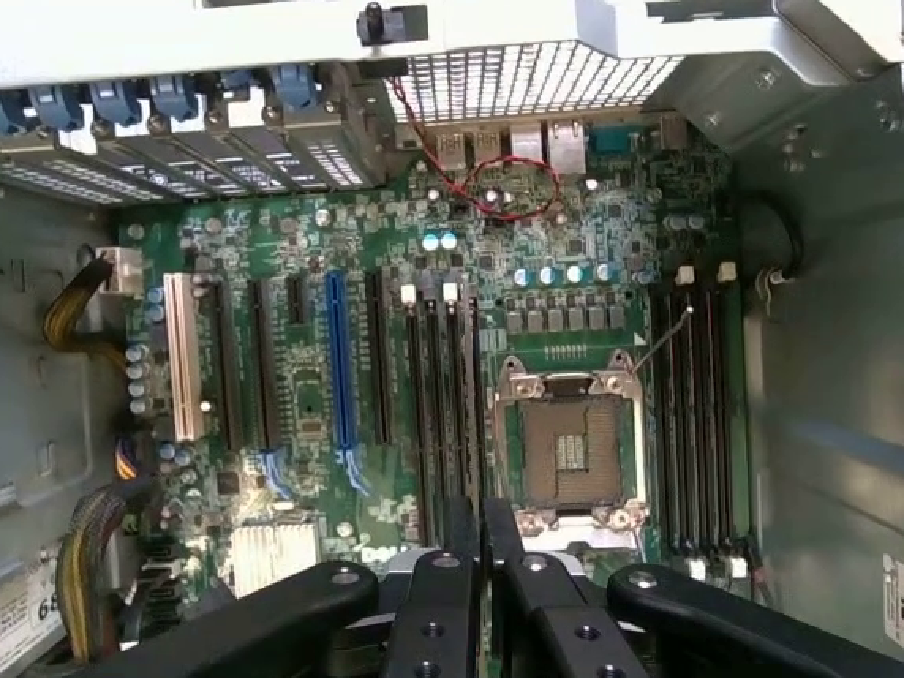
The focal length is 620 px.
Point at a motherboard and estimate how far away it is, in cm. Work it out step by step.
Location: (356, 359)
Edge pixels: (128, 375), (741, 350)
Span in pixels = √((741 − 128)² + (375 − 350)²) = 614 px
Physical span ≈ 31.9 cm
Depth = focal length × physical span / span in pixels = 620 × 31.9 / 614 = 32.2 cm
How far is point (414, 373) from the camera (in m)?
0.32
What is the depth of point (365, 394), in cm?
32.9
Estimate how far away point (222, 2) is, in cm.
32.0
